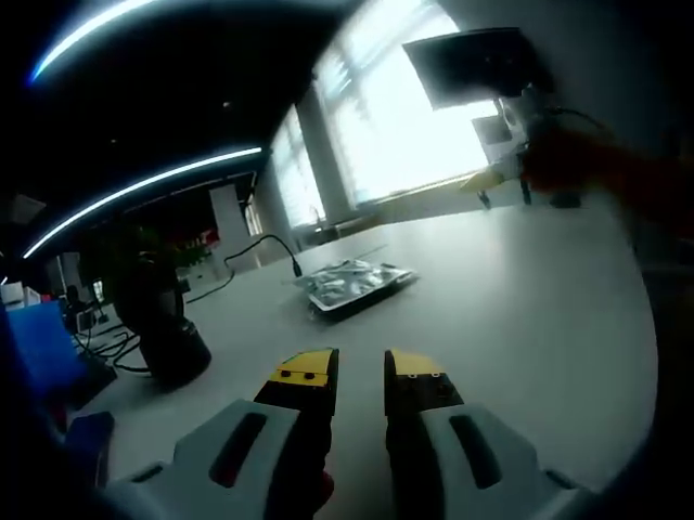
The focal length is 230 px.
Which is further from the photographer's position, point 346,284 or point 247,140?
point 247,140

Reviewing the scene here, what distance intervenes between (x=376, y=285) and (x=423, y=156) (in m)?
1.355

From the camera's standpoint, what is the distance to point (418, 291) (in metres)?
0.283

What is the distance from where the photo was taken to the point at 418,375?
0.276 feet

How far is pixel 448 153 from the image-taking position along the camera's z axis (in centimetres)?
119.5

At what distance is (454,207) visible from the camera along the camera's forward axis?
129.5 cm

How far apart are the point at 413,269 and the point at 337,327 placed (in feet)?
0.594

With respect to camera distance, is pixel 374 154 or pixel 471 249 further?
pixel 374 154

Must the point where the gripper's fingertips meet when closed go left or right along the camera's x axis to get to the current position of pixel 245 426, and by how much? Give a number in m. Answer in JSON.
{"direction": "left", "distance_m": 0.032}

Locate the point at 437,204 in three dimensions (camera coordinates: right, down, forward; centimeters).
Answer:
(53.5, -37.8, 139.5)

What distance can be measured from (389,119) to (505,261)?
1.603 meters

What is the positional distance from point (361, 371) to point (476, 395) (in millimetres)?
93

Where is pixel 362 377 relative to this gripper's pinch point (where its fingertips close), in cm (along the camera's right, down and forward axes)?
(0.8, 3.7, 3.4)

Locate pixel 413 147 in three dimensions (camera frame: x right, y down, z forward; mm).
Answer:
(399, -785, 1399)

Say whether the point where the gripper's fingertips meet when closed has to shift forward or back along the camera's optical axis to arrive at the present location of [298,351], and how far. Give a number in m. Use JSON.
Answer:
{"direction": "forward", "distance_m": 0.094}

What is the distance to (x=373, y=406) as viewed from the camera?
12.3 centimetres

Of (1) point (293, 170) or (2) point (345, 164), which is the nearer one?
(2) point (345, 164)

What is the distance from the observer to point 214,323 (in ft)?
1.229

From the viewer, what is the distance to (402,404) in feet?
0.224

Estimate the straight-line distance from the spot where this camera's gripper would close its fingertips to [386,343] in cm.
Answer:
7.9

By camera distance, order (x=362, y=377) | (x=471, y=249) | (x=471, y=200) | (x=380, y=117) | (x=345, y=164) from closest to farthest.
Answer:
(x=362, y=377)
(x=471, y=249)
(x=471, y=200)
(x=380, y=117)
(x=345, y=164)

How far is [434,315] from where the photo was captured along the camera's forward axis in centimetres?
21.2

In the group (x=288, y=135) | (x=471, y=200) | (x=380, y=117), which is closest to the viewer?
(x=471, y=200)

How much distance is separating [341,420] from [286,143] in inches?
143.70

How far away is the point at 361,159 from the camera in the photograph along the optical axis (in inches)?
75.30

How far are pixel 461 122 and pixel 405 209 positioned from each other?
79.9cm

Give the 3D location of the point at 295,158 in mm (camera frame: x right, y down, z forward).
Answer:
(-862, -1489, 2981)
